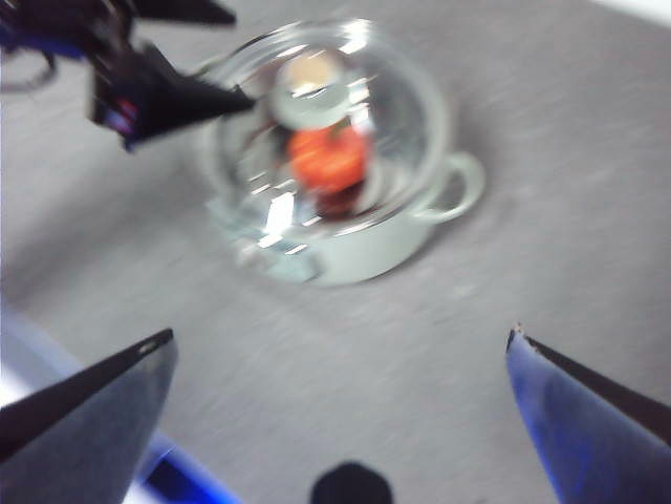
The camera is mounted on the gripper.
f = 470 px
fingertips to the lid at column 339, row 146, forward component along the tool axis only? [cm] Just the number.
34.2
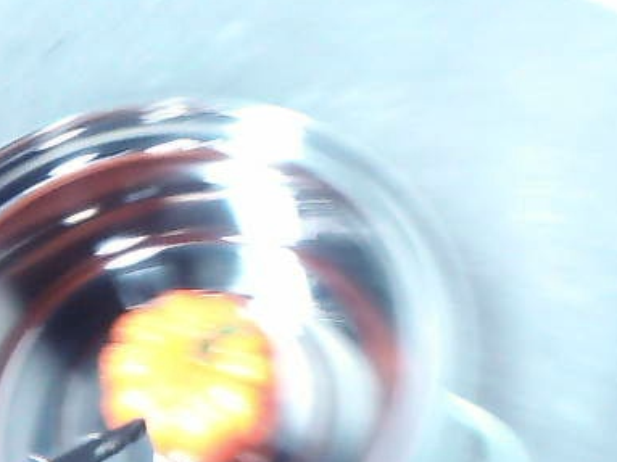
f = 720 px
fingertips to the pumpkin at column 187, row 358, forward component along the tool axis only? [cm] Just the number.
16.3
